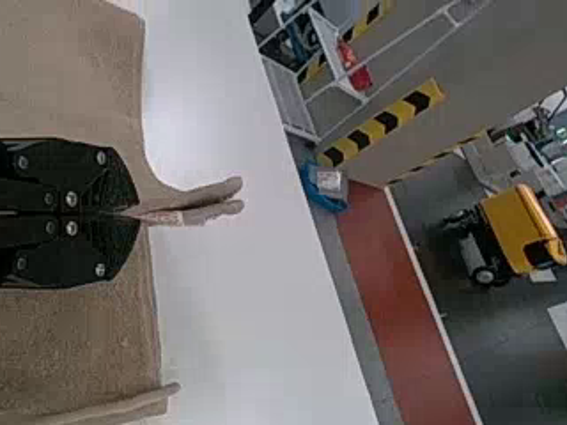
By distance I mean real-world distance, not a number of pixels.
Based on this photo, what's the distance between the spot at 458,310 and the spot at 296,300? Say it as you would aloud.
Three hundred twelve centimetres
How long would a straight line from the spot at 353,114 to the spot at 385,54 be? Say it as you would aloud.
Thirty-six centimetres
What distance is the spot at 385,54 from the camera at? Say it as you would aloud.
Two hundred fifteen centimetres
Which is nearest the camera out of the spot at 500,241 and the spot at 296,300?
The spot at 296,300
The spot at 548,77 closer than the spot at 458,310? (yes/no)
Yes
